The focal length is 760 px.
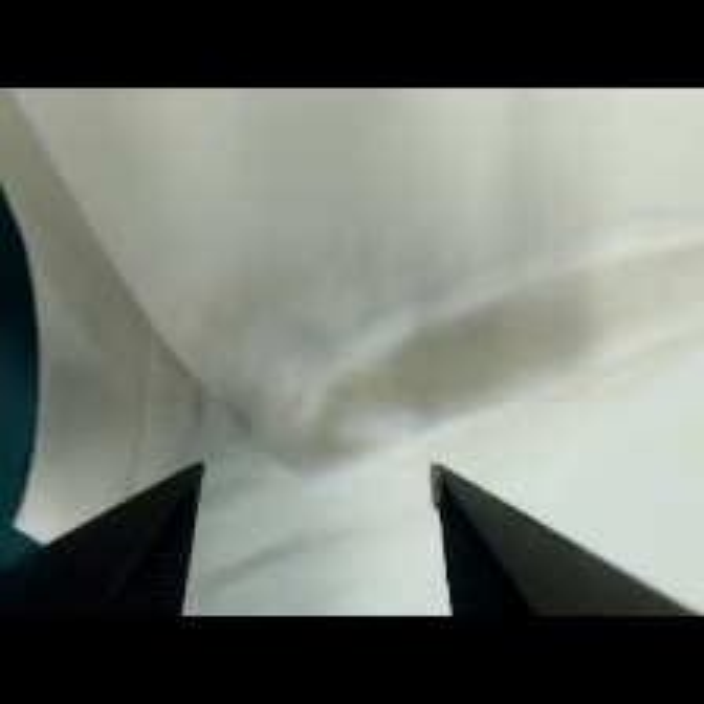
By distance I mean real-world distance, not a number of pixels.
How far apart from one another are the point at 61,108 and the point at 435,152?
0.07 meters

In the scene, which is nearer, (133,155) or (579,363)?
(133,155)

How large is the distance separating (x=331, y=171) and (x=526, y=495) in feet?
0.36

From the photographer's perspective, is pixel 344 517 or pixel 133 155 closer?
pixel 133 155

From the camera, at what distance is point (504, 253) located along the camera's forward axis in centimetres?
16.6

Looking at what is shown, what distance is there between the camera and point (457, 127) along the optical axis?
14.8 cm

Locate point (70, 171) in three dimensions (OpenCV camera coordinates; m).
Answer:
(-0.046, -0.035, 0.136)

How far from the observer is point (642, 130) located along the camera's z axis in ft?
0.52

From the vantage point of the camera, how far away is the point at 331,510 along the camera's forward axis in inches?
7.58

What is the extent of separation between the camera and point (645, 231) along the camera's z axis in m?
0.17

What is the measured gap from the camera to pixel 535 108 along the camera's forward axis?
0.15 meters

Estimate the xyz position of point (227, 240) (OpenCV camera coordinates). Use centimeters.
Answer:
(-2.0, -2.4, 14.9)

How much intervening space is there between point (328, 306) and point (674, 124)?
82 mm

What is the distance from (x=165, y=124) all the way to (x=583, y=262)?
3.81 inches

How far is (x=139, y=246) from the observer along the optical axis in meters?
0.14

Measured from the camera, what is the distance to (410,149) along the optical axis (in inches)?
5.84

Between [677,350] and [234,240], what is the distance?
0.12 meters

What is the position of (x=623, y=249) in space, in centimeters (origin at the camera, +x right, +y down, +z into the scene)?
(6.7, -2.6, 17.2)

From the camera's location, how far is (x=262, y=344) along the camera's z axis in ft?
0.53
